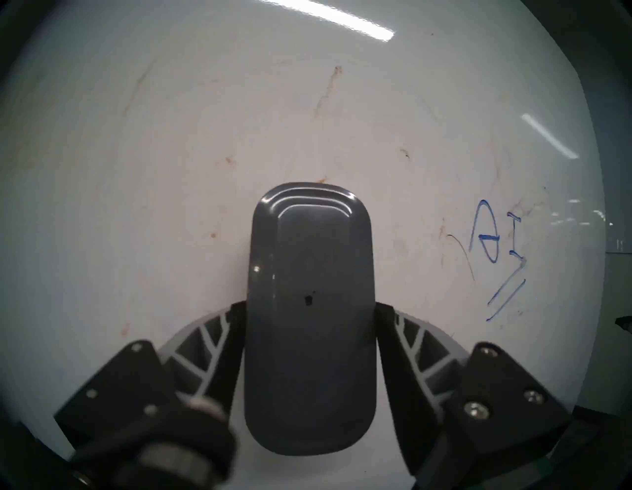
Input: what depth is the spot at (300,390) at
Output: about 3.5 inches
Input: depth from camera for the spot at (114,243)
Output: about 4.7 inches
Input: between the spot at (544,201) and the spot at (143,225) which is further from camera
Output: the spot at (544,201)
